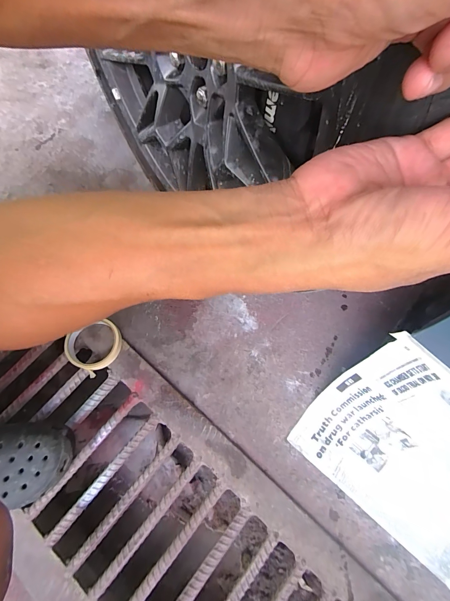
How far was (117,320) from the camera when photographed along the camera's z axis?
55.3 cm

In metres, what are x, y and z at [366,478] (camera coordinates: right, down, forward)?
(0.224, 0.281, 0.474)

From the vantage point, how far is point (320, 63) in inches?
4.51

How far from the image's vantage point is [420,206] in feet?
0.416

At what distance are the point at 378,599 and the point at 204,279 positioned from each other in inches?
21.47

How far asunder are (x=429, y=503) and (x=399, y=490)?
4.6 cm

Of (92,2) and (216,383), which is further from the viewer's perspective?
(216,383)

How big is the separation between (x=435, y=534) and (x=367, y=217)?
0.557 meters

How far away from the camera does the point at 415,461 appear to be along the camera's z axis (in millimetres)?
461

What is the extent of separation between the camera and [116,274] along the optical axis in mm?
167

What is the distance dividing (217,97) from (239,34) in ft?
1.011

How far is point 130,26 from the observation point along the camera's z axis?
12.2 centimetres

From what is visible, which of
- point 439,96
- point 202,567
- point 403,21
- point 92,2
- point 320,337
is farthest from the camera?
point 320,337

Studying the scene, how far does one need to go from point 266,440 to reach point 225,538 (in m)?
0.145

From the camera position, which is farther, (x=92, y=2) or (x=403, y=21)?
(x=92, y=2)

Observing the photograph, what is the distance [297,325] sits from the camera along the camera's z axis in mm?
565

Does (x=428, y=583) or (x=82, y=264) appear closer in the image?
(x=82, y=264)

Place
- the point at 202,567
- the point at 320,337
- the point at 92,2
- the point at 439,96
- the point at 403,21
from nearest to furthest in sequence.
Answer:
the point at 403,21 < the point at 92,2 < the point at 439,96 < the point at 202,567 < the point at 320,337

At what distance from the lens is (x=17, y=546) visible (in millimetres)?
425

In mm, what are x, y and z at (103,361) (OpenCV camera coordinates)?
(-206, 102, 508)

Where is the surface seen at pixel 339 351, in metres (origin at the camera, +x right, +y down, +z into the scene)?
(0.208, 0.093, 0.547)

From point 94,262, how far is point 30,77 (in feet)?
3.313

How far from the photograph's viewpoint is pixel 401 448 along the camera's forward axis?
460 millimetres
